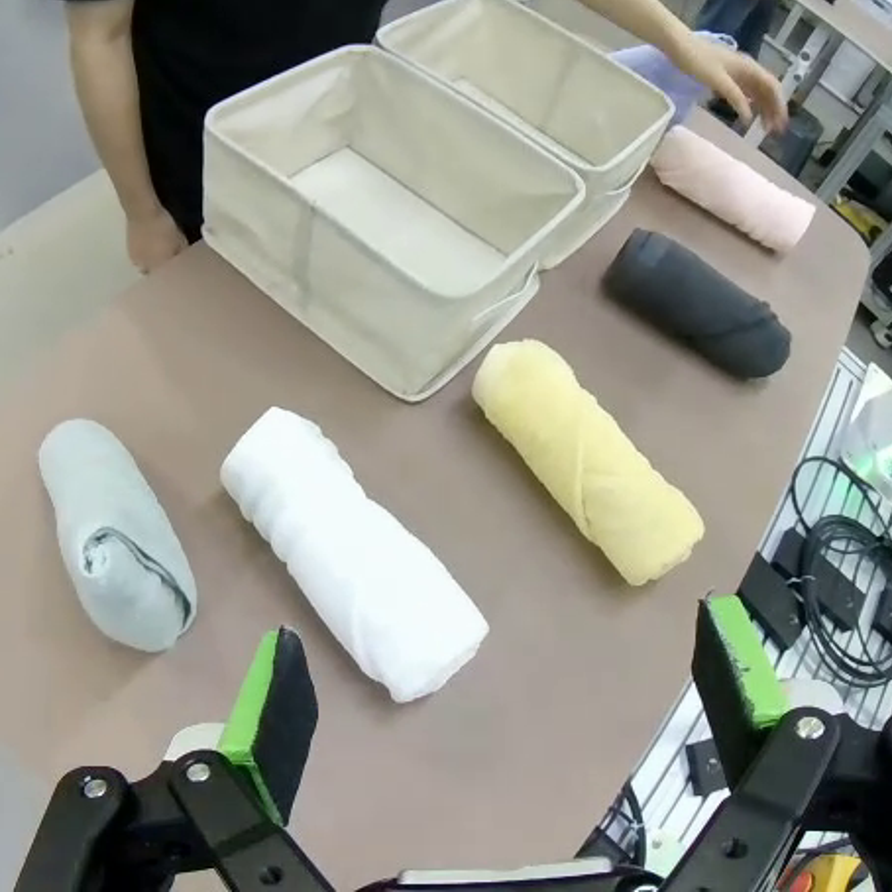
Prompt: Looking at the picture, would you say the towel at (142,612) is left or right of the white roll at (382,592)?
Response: left

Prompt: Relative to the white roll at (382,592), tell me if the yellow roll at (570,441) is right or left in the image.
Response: right

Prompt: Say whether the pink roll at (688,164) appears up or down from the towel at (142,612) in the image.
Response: up

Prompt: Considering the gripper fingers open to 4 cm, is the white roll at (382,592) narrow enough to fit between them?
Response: Nope.

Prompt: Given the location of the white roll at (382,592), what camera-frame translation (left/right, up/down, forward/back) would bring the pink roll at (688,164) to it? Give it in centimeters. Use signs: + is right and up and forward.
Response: (-38.9, -47.0, -37.3)

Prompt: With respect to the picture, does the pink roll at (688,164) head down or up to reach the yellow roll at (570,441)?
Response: down

